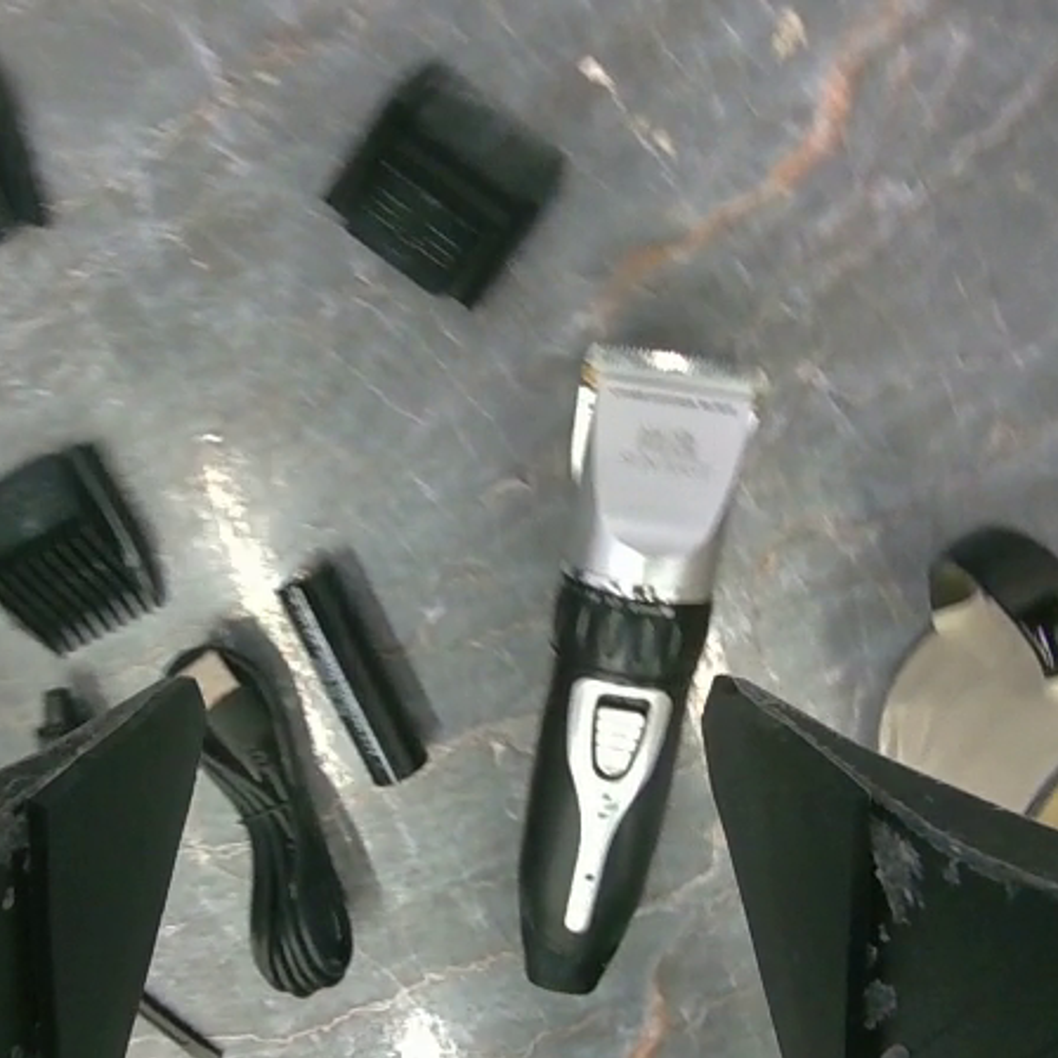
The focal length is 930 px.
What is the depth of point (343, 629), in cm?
25.9
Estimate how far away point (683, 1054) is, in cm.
29.8
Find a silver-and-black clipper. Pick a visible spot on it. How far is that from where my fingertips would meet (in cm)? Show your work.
Where the fingertips would meet: at (451, 698), depth ≈ 14.9 cm
Silver-and-black clipper: at (664, 423), depth ≈ 22.3 cm
Forward = object depth − fingertip depth = 22.3 − 14.9 = 7.4 cm
Right of the fingertips ≈ 5.1 cm
Down from the fingertips ≈ -5.6 cm
Distance = √(forward² + right² + down²) = √(7.4² + 5.1² + (-5.6)²) = 10.6 cm
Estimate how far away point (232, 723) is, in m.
0.27
